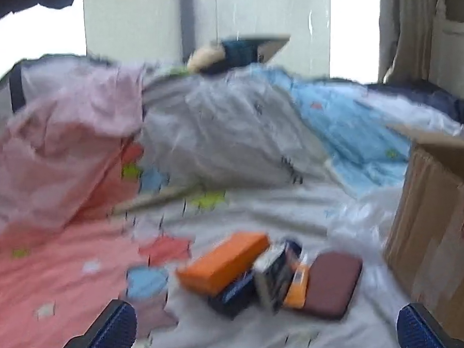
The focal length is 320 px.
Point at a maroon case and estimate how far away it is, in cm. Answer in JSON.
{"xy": [333, 286], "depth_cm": 35.5}
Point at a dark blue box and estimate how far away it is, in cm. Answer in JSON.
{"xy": [235, 297], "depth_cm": 32.9}
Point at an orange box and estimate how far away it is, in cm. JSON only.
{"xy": [223, 261], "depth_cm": 34.6}
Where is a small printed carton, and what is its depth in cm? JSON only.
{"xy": [276, 273], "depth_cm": 32.8}
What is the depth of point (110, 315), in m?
0.092
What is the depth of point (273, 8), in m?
1.242
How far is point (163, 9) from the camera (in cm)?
109.0
